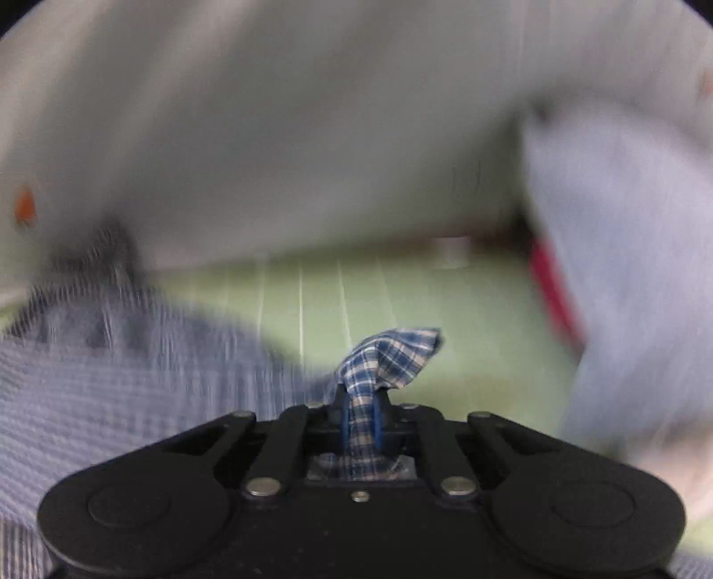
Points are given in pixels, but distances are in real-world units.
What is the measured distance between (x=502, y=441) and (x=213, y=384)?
21.1 centimetres

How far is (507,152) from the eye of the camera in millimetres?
244

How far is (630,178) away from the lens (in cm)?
13.7

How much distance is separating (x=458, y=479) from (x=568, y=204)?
0.597 ft

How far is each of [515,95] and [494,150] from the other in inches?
2.21

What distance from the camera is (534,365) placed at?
253mm

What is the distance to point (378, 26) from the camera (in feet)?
0.503

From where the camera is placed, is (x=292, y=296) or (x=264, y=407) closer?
(x=264, y=407)

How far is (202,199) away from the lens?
0.247 metres

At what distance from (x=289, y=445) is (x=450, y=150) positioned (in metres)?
0.251

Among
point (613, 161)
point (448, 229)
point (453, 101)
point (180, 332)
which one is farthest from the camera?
point (448, 229)

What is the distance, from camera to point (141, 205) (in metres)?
0.235

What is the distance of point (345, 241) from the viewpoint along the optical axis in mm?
313

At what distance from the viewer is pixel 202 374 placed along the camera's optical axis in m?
0.229

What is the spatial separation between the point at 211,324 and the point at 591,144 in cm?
33.4

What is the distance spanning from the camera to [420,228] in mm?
323

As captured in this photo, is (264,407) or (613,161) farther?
(264,407)

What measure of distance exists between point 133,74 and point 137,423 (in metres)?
0.247

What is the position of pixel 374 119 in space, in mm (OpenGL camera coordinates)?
(7, 140, -214)

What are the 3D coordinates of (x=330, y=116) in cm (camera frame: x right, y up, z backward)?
(-2.5, 13.9, -20.8)

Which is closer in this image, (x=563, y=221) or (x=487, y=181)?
(x=563, y=221)

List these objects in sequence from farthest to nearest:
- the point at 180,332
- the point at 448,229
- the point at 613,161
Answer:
the point at 448,229
the point at 180,332
the point at 613,161

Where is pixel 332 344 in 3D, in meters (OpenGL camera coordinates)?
(-0.027, -0.027, -0.271)
